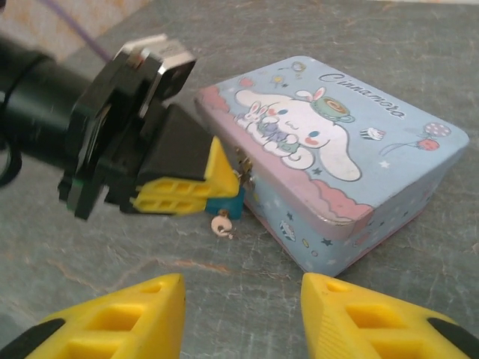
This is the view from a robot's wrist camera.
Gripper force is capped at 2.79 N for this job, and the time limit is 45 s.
How far is the point seen at (221,223) beyond where the jaws currently end, along the gripper axis, in metres? Round it. Leave out the unit. -> 0.09
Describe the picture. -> A black and yellow robot gripper reaches toward the front of a decorated cartoon box on a grey surface, with two more yellow fingertips at the bottom edge.
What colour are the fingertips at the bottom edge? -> They are yellow.
Work out how far the point seen at (224,206) is from the camera's viewpoint. Use metres. Round it. Leave out the unit. -> 0.19
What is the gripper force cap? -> The gripper force cap is 2.79 N.
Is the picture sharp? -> It is a little soft and grainy, but the main objects are easy to make out.
